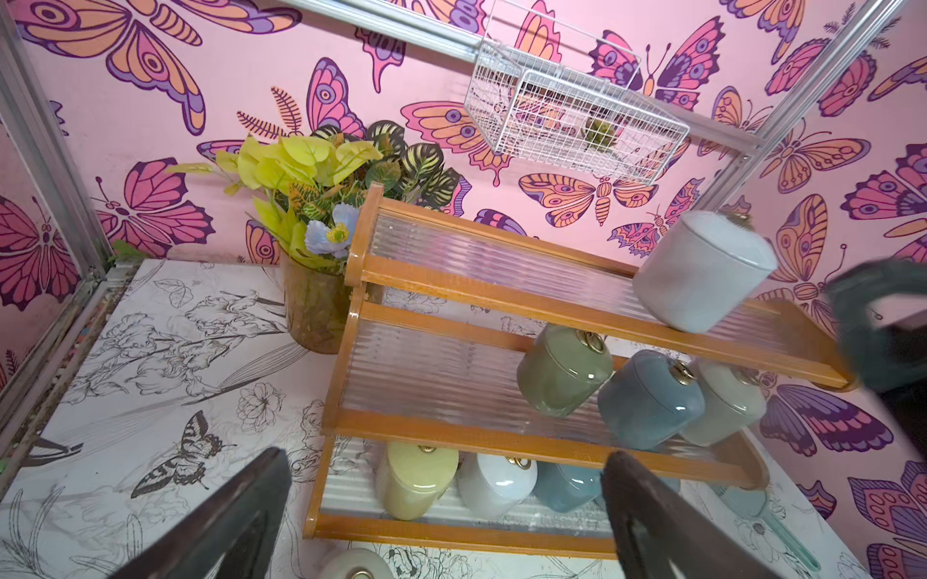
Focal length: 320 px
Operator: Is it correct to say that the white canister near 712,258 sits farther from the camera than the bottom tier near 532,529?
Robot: No
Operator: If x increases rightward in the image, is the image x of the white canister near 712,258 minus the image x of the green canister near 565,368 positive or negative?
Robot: Positive
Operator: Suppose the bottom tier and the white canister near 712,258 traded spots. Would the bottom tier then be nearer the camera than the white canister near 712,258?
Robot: Yes
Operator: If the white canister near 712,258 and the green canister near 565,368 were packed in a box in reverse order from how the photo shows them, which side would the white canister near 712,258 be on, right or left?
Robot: Left
